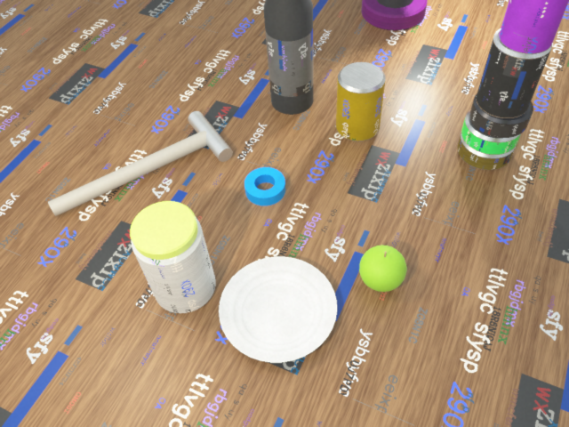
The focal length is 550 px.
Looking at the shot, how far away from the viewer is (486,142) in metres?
0.826

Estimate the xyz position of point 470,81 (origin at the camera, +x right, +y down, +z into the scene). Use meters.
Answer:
(0.338, -0.240, 1.007)

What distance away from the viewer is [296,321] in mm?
725

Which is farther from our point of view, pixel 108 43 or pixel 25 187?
pixel 108 43

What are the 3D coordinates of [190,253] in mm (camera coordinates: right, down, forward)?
(-110, 48, 653)

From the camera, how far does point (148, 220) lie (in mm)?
661

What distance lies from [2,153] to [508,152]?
2.732ft

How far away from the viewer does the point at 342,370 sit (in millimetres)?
686

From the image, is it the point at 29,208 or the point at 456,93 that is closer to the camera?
the point at 29,208

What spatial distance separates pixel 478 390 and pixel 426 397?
6.3 cm

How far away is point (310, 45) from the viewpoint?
2.907 ft

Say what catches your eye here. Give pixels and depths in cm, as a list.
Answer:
- plate (277, 309): 73.7 cm
- can (359, 100): 85.3 cm
- hammer (147, 165): 88.6 cm

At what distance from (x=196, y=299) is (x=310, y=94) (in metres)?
0.429

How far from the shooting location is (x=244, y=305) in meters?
0.741

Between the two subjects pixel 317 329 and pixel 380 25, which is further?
pixel 380 25

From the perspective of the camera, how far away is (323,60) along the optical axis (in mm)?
1065

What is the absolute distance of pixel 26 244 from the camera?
827 mm

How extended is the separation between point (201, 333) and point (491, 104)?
50.9 centimetres
